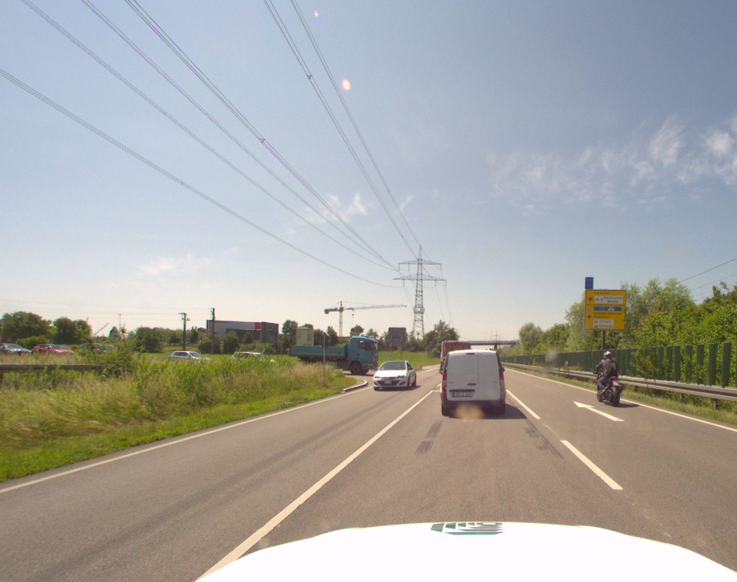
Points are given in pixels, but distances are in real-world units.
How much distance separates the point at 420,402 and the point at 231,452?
28.2ft

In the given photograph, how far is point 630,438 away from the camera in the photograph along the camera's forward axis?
7.01 m

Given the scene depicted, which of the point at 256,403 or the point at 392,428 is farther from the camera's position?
the point at 256,403

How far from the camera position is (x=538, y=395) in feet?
53.0

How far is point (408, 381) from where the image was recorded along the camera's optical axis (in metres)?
22.4

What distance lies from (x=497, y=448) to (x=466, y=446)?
0.58m

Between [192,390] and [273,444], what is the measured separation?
8.25 m

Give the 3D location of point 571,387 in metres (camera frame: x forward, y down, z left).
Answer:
(20.29, 4.72, -10.31)

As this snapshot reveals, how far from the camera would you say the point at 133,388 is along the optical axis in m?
14.8

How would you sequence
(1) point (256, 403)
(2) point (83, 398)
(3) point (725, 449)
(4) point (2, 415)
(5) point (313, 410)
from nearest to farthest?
(3) point (725, 449) < (4) point (2, 415) < (2) point (83, 398) < (5) point (313, 410) < (1) point (256, 403)

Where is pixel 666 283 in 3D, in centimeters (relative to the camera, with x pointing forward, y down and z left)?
(2501, -69, -1890)

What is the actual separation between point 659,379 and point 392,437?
37.3ft

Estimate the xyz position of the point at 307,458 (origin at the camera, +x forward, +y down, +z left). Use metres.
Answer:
(6.80, 2.55, 0.91)

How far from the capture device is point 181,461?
23.5 feet

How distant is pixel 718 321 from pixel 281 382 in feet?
59.7

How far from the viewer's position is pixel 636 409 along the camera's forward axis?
10919 millimetres

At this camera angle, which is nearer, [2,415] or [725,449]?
[725,449]

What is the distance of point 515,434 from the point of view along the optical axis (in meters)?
8.02

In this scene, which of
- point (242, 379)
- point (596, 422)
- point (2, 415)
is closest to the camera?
point (596, 422)

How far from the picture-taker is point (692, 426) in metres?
7.93

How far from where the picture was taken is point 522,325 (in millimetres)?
68963

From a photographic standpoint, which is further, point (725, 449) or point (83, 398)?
point (83, 398)

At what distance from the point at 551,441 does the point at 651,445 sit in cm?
167
